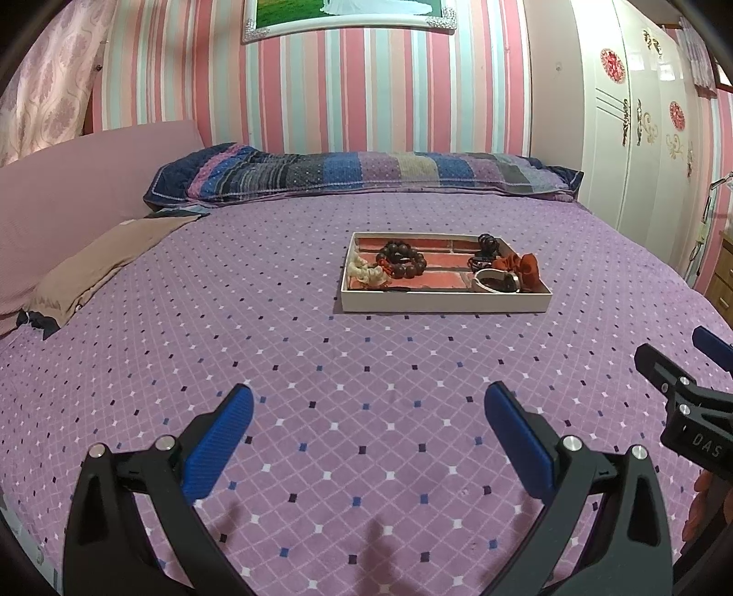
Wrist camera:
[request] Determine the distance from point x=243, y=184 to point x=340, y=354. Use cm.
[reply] 111
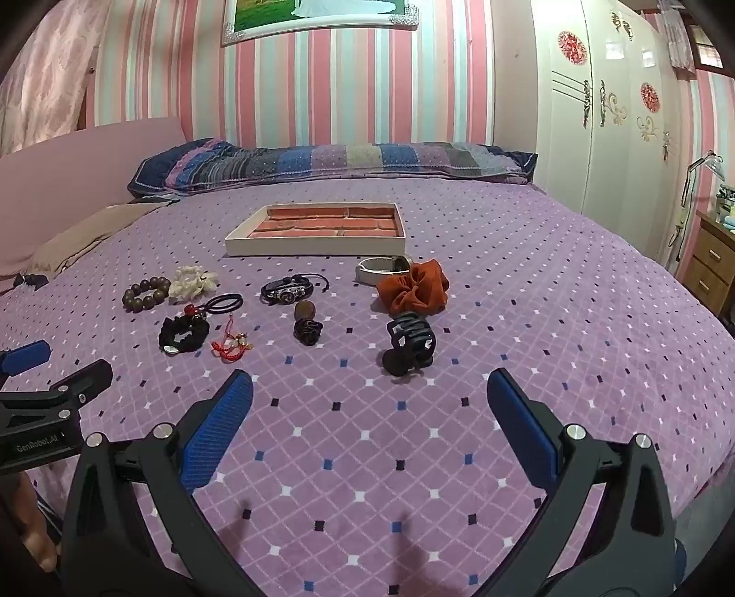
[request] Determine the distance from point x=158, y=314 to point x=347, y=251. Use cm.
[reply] 33
